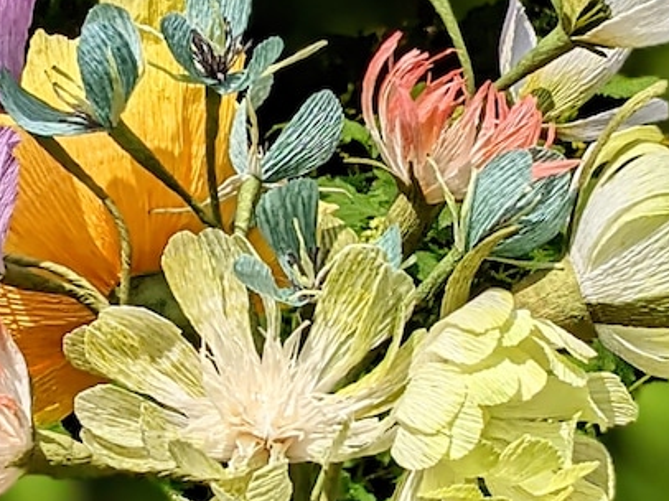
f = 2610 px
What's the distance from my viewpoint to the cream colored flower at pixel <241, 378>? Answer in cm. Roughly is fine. 78 cm
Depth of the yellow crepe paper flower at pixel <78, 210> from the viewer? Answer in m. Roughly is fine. 0.83 m
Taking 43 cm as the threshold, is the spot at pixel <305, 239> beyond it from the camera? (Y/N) Y
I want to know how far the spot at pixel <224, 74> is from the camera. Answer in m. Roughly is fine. 0.79 m
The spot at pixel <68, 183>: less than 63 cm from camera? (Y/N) N
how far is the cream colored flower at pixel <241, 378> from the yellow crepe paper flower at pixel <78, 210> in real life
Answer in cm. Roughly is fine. 9 cm
